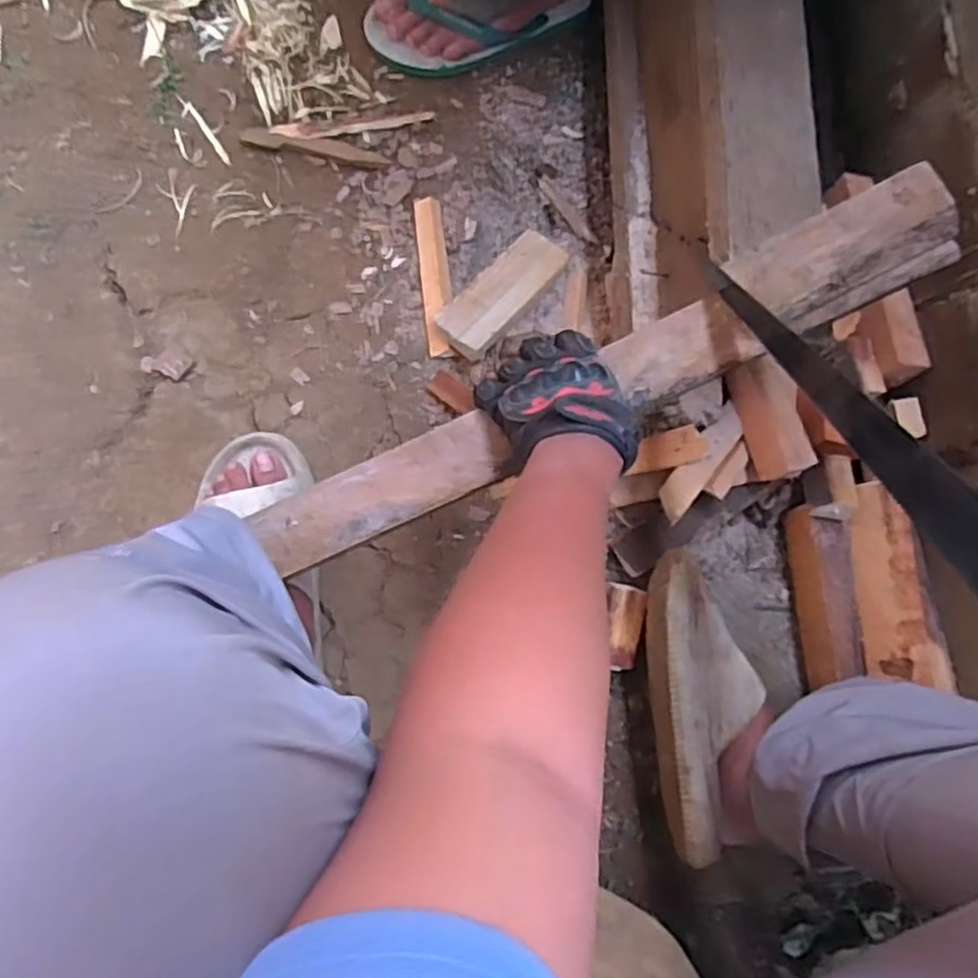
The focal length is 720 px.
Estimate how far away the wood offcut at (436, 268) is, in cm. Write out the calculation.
Endpoints: (426, 197), (443, 358)
True size ≈ 17.6 cm
Size in the image = √((443 - 426)² + (358 - 197)²) = 162 px
Depth = focal length · true size / size in the image = 720 · 17.6 / 162 = 78.2 cm
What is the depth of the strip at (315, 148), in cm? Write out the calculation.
Endpoints: (241, 133), (389, 161)
True size ≈ 16.6 cm
Size in the image = √((389 - 241)² + (161 - 133)²) = 151 px
Depth = focal length · true size / size in the image = 720 · 16.6 / 151 = 79.2 cm
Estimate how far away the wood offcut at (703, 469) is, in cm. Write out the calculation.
Endpoints: (738, 415), (663, 511)
True size ≈ 12.2 cm
Size in the image = √((738 - 663)² + (511 - 415)²) = 122 px
Depth = focal length · true size / size in the image = 720 · 12.2 / 122 = 72.0 cm
